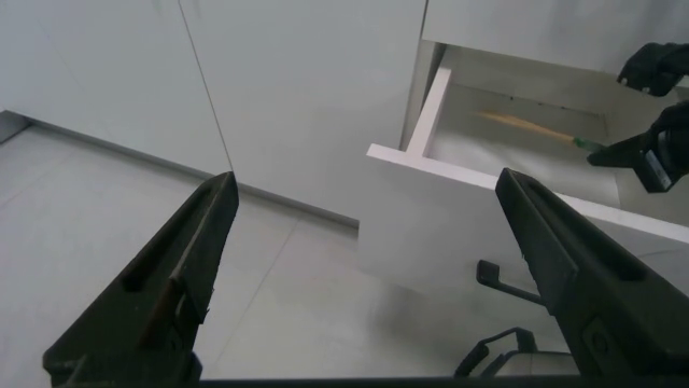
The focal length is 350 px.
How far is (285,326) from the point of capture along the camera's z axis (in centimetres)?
76.7

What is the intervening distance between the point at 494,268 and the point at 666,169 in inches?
7.52

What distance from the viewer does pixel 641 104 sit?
1.751 feet

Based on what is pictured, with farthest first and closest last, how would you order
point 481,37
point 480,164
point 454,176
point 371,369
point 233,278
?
point 233,278
point 371,369
point 480,164
point 481,37
point 454,176

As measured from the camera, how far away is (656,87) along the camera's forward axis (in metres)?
0.317

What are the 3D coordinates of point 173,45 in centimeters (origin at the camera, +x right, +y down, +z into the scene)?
(-30.1, -27.5, 64.2)

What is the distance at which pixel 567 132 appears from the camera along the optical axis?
2.047ft

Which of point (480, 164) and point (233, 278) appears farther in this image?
point (233, 278)

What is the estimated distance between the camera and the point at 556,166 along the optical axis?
1.864 feet

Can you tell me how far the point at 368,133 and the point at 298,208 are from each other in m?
0.398

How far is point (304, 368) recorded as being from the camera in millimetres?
711

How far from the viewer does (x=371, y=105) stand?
58.1cm

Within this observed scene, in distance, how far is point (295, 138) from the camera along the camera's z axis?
0.702 metres

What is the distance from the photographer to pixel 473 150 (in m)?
0.589

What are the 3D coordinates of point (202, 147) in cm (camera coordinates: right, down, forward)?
(-32.3, -11.7, 83.6)

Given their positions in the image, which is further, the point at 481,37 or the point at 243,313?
the point at 243,313

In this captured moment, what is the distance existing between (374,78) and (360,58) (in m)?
0.036

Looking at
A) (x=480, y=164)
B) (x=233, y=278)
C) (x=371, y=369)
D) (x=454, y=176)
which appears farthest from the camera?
(x=233, y=278)

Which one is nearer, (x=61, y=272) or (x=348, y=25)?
(x=348, y=25)

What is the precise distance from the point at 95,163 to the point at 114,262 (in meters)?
0.381

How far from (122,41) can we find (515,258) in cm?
77.2

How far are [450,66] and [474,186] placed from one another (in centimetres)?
26.8

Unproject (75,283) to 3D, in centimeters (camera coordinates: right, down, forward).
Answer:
(-62.0, 20.6, 82.6)
